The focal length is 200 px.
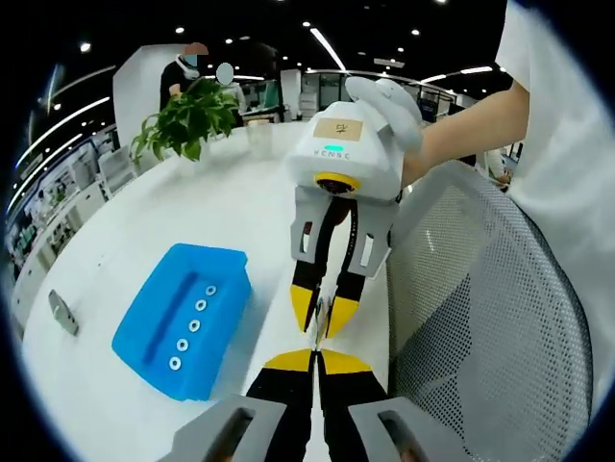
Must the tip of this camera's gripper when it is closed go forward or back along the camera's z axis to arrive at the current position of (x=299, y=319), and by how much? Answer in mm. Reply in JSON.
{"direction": "forward", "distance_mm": 61}

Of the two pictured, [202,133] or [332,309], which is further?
[202,133]

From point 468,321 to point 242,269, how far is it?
24.7 cm

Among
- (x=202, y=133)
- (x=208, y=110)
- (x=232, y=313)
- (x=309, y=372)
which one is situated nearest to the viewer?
(x=309, y=372)

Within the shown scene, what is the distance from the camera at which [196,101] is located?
0.387 meters

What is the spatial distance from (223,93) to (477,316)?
81.1cm

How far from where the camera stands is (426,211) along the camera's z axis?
10.25 inches

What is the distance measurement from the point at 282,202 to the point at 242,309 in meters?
0.244

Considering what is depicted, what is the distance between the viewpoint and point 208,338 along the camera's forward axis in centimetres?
14.5

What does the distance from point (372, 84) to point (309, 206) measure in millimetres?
105

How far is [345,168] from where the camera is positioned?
0.094 meters

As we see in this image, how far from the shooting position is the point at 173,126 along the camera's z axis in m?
0.392

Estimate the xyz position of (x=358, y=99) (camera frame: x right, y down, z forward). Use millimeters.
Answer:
(22, -86, 90)

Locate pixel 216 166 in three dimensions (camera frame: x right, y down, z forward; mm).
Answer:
(-365, -303, 608)

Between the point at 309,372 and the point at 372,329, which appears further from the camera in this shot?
the point at 372,329

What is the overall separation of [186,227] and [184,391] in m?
0.323

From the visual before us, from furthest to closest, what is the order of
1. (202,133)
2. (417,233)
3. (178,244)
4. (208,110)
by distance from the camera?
(202,133) > (208,110) > (417,233) > (178,244)

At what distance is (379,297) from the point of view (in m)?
0.232

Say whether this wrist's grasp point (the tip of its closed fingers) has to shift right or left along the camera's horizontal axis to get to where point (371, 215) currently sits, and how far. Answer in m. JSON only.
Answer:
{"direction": "right", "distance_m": 0.037}

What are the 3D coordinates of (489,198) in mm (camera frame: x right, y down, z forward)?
(191, -59, 163)

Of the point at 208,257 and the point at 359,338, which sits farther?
the point at 208,257

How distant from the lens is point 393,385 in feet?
0.609

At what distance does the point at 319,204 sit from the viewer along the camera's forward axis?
160 mm

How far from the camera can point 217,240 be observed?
0.310m

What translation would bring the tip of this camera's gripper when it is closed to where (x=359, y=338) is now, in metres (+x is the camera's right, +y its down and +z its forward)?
(0.039, 0.032, 0.079)

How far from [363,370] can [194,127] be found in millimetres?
664

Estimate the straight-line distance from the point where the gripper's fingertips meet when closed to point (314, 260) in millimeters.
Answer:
72
